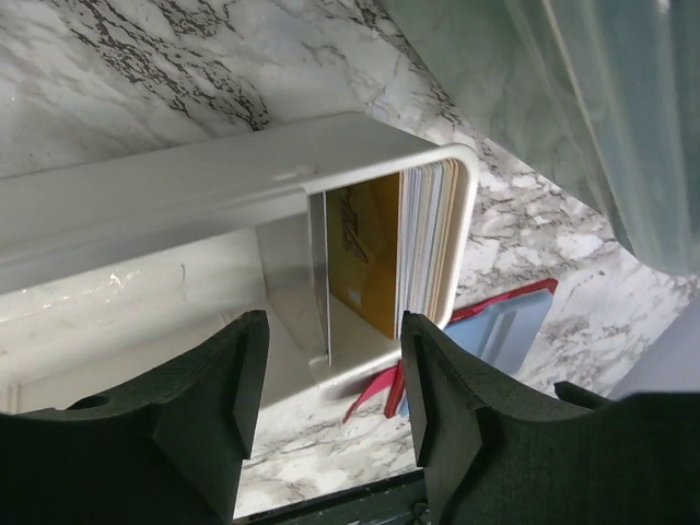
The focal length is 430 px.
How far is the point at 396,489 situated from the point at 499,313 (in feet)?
0.84

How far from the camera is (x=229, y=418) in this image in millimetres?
102

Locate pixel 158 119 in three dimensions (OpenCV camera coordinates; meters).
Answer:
(-0.068, -0.052, 0.149)

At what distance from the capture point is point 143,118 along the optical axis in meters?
0.15

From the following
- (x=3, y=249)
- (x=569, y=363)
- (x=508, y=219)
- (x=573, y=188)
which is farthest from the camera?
(x=569, y=363)

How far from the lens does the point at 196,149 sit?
0.494ft

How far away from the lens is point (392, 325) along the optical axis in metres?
0.19

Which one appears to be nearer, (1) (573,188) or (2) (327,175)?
(2) (327,175)

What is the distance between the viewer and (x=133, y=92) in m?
0.14

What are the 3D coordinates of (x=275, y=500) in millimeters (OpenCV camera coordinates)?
(-64, 190, 348)

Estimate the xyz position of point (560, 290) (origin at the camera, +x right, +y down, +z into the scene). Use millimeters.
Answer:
(190, 21, 392)

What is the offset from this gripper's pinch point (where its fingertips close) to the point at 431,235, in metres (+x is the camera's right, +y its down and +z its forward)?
(0.037, -0.031, 0.016)

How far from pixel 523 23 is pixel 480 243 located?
0.694ft

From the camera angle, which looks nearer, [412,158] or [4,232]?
[4,232]

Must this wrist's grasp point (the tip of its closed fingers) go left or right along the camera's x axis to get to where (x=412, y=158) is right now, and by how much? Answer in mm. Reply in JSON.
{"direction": "right", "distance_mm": 25}

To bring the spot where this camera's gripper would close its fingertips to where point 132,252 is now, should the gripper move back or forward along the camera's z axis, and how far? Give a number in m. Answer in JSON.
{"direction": "back", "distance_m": 0.045}

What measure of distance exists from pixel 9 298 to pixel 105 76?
87 mm

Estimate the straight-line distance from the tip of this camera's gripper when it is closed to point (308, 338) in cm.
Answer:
4.6

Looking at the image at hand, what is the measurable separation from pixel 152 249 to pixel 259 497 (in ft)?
0.96

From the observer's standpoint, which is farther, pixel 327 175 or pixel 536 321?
pixel 536 321

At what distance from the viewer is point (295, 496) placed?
362 millimetres

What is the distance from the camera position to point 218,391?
9.5 centimetres

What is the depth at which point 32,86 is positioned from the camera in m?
0.13

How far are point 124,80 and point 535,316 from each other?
333mm

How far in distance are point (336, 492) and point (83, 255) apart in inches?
14.72

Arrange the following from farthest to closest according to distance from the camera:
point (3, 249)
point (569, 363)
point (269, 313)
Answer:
point (569, 363) > point (269, 313) > point (3, 249)

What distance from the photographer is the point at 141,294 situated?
0.584 ft
